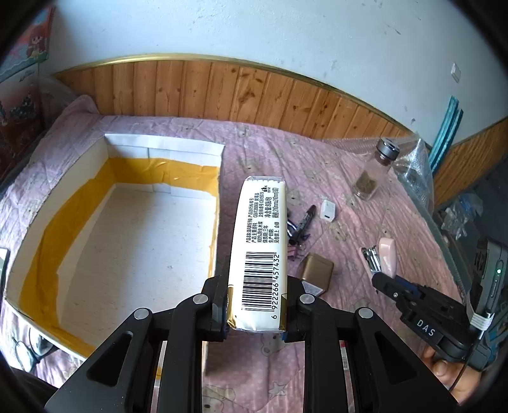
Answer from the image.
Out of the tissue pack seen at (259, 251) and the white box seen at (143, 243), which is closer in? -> Pretty sure it's the tissue pack.
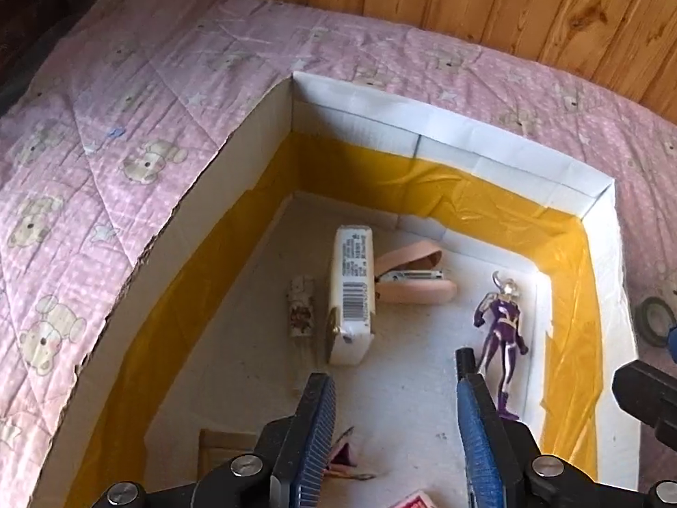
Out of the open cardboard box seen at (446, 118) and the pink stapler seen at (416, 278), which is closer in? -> Pretty sure it's the open cardboard box.
